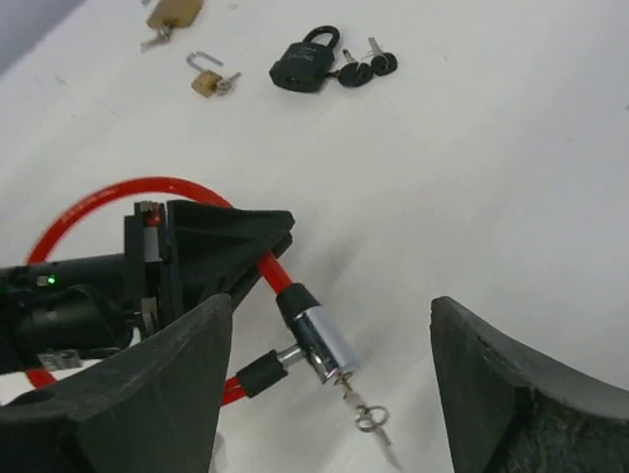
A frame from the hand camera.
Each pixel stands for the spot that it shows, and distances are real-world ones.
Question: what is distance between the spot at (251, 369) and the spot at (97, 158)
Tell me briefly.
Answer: Looks like 41.3 cm.

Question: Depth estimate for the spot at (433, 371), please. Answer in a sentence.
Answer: That's 34.9 cm.

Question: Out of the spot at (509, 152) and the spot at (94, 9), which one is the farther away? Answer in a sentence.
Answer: The spot at (94, 9) is further.

